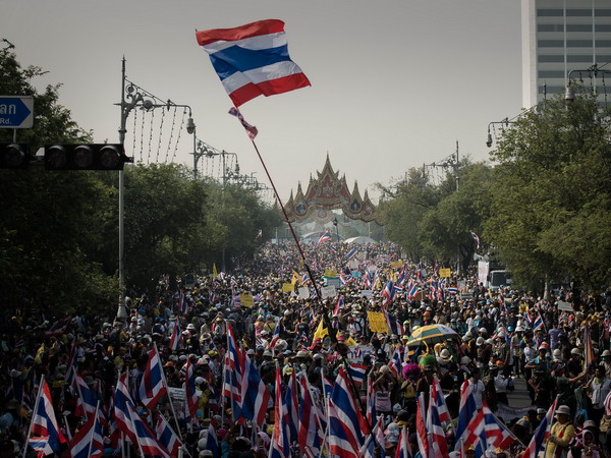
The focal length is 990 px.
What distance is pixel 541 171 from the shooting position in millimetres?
34406

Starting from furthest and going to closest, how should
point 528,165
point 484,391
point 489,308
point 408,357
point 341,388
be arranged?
point 528,165
point 489,308
point 408,357
point 484,391
point 341,388

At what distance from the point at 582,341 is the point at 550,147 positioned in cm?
1587

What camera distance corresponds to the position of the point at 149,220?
37656 mm

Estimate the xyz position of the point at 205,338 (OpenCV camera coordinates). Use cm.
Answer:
(-227, 247, 2242)

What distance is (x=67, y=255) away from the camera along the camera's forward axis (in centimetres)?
2278

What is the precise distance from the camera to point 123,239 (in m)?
33.2

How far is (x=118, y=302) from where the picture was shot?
30.4 meters

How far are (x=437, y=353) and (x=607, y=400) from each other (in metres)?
5.37

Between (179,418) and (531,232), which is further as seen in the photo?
(531,232)

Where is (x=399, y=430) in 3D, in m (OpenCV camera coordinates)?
(1.16, 2.48, 12.22)

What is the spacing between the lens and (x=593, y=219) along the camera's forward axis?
1127 inches

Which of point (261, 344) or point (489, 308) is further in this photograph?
point (489, 308)

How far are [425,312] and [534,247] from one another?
9064 millimetres

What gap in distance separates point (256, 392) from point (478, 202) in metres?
30.9

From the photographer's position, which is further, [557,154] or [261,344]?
[557,154]

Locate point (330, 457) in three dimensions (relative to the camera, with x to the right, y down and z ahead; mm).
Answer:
(270, 2476, 10750)

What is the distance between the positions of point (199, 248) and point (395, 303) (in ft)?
67.5

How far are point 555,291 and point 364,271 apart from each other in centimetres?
1564

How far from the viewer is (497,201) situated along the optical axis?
123 ft

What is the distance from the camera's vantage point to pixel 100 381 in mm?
16609

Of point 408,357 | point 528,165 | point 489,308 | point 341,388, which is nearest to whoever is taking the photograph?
point 341,388

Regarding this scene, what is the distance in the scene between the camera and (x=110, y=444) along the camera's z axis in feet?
42.1
